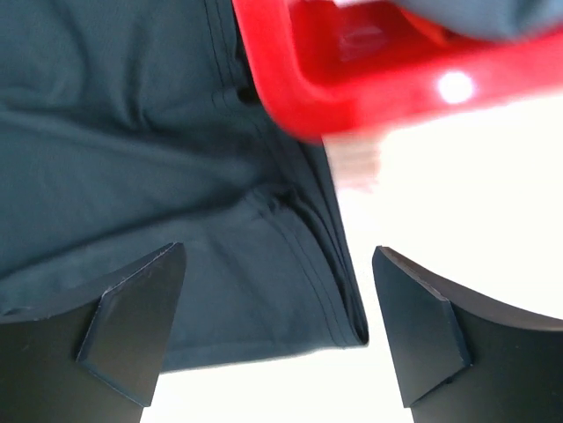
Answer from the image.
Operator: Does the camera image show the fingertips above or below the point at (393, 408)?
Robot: above
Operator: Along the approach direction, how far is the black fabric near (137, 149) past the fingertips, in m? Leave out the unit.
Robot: 0.069
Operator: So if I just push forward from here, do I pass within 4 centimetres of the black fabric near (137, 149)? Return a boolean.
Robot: false
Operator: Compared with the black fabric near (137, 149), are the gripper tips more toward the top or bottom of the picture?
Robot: bottom
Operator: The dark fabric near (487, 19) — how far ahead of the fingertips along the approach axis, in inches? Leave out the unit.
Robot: 0.4
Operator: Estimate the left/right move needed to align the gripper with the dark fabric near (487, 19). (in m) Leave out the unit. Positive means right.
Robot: 0.055
